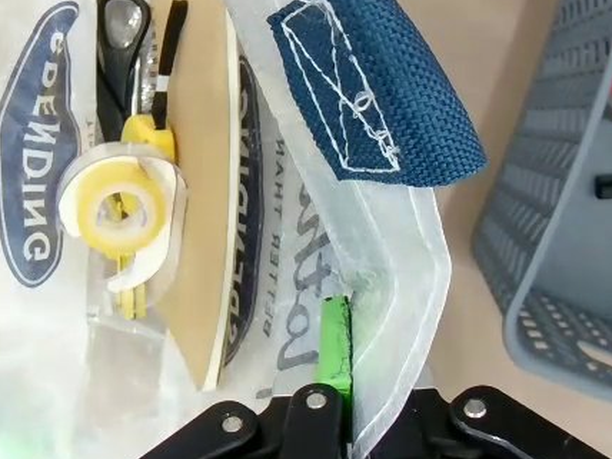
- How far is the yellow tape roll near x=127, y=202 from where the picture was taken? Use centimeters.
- 20.4cm.
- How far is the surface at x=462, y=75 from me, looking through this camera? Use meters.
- 0.322m.
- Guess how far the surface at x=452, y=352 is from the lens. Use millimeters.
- 341mm.
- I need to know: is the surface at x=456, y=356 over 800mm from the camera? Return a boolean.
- False
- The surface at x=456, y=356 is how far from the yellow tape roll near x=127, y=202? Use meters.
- 0.244m.
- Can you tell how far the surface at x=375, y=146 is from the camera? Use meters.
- 0.101m.
